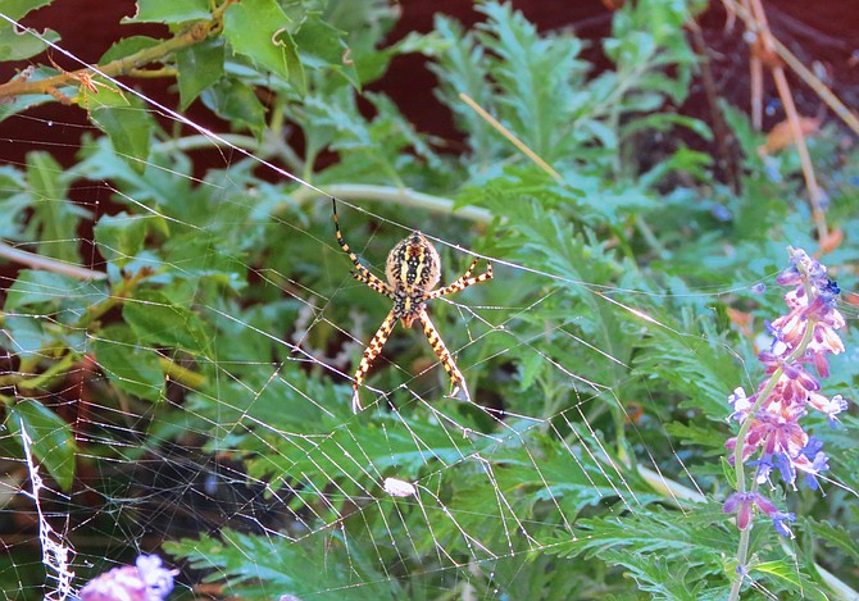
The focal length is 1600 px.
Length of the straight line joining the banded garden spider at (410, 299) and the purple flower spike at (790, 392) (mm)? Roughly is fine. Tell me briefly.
Roughly 101 millimetres in a straight line.
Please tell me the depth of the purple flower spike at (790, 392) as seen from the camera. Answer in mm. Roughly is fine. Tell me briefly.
Approximately 298 millimetres.
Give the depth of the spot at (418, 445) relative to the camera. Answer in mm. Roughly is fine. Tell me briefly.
Depth: 364 millimetres.
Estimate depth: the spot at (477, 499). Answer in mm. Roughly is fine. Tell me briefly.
That's 357 millimetres.
